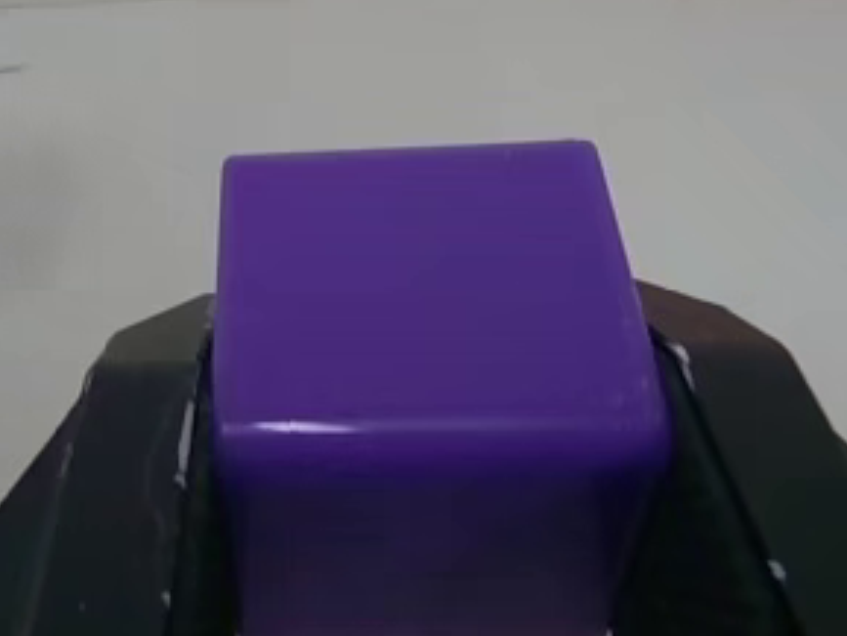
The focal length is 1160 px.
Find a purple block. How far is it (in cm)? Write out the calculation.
Location: (444, 417)
Edges: (215, 407), (657, 387)
Apparent size = √((657 − 215)² + (407 − 387)²) = 442 px
True size ≈ 2.8 cm
Depth = focal length × true size / apparent size = 1160 × 2.8 / 442 = 7.3 cm
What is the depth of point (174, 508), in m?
0.063
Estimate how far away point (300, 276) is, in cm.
8.0
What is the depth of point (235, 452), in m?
0.072
